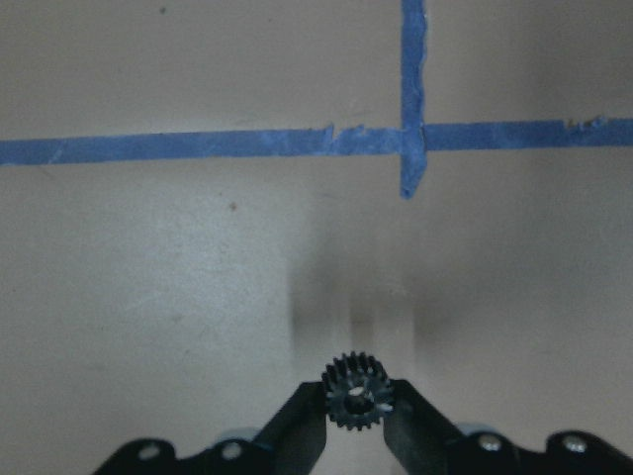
What is the up/down distance the TCP must travel in the tool frame to align with the gear at [357, 385]?
-> 1.5 centimetres up
